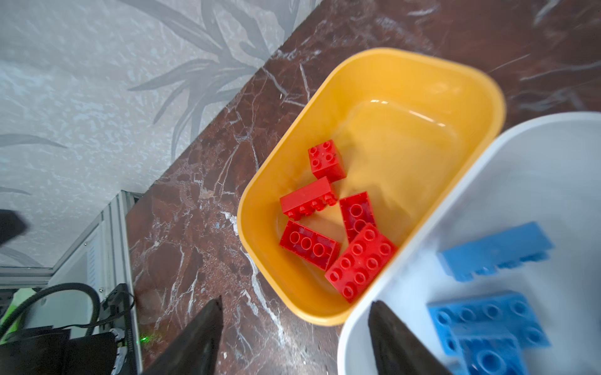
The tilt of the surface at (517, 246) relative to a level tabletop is 4 deg.
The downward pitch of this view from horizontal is 59 deg.
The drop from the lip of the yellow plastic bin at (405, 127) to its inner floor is 6 centimetres.
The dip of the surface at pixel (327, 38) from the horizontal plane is 0 deg.
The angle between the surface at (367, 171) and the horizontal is 1 deg.
